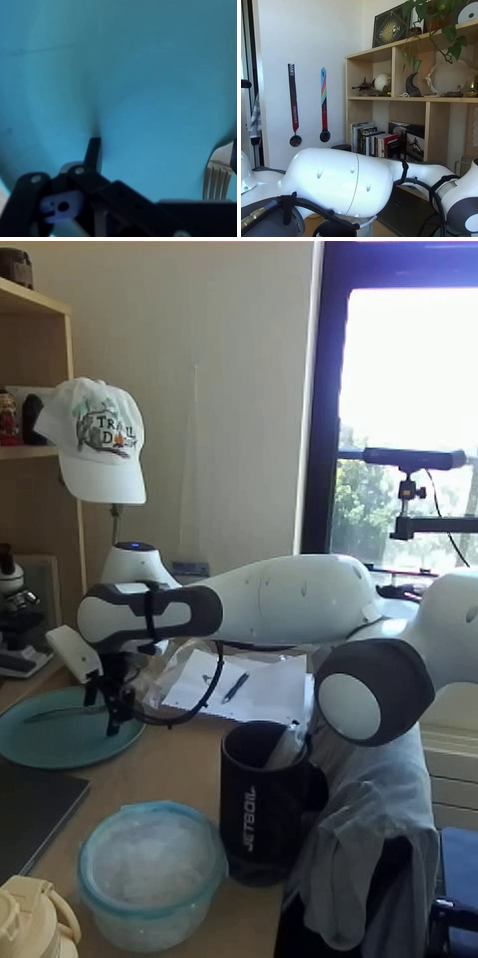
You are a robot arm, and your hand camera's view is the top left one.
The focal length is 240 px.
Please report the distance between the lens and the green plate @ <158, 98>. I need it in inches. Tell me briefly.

The green plate @ <158, 98> lies at roughly 6 in from the camera.

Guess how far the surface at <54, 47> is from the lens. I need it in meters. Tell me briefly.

The distance between the lens and the surface at <54, 47> is 0.14 m.

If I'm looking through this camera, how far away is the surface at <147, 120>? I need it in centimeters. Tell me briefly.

The surface at <147, 120> has a depth from the camera of 16 cm.

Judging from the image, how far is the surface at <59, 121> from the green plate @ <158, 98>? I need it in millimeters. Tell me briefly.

As the crow flies, the surface at <59, 121> to the green plate @ <158, 98> is 67 mm.

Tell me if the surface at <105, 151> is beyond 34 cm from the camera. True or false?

false

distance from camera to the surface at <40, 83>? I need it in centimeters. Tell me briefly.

The range from the camera to the surface at <40, 83> is 15 cm.

